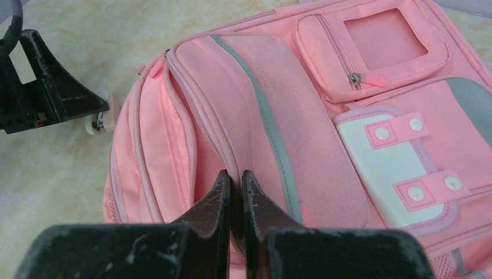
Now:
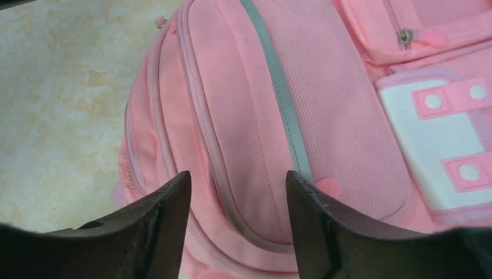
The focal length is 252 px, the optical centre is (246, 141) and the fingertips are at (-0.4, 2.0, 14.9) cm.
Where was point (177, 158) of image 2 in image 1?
[158, 196]
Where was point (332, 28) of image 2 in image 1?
[294, 73]
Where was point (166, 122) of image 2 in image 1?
[147, 161]
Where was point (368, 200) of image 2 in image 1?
[334, 223]
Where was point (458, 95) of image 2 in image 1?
[401, 127]
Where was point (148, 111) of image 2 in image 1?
[131, 151]
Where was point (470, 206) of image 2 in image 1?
[420, 223]
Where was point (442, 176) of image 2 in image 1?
[395, 198]
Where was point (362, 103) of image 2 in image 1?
[325, 137]
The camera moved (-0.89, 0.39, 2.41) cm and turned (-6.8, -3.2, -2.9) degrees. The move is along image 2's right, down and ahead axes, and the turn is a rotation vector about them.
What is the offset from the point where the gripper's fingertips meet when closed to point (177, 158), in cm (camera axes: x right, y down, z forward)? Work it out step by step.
Same point in image 1: (158, 196)
Lens distortion: small
Corrected for the turn = (158, 196) rotated by (6.8, 3.2, 2.9) degrees = (173, 161)
Shift in x = 173 - 177 = -4 px, too small to triangulate
Depth by eye ≈ 19.7 cm
Right of the camera = (x - centre x) * depth / focal length = (177 - 246) * 19.7 / 252 = -5.4 cm
Down from the camera = (y - centre y) * depth / focal length = (158 - 141) * 19.7 / 252 = 1.3 cm
From the fingertips = (right, down, depth) - fingertips = (-5.4, 1.3, 19.7) - (-0.4, 2.0, 14.9) = (-5.0, -0.7, 4.8) cm
If I closed now, would that point be between the fingertips? no
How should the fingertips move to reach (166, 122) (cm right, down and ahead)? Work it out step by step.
Same point in image 1: (147, 161)
Lens distortion: small
Corrected for the turn = (147, 161) rotated by (6.8, 3.2, 2.9) degrees = (163, 126)
Shift in y = 126 - 122 = 4 px, too small to triangulate
Depth by eye ≈ 20.8 cm
Right of the camera = (x - centre x) * depth / focal length = (166 - 246) * 20.8 / 252 = -6.6 cm
Down from the camera = (y - centre y) * depth / focal length = (122 - 141) * 20.8 / 252 = -1.6 cm
From the fingertips = (right, down, depth) - fingertips = (-6.6, -1.6, 20.8) - (-0.4, 2.0, 14.9) = (-6.2, -3.6, 5.9) cm
If I closed now, would that point be between the fingertips? no
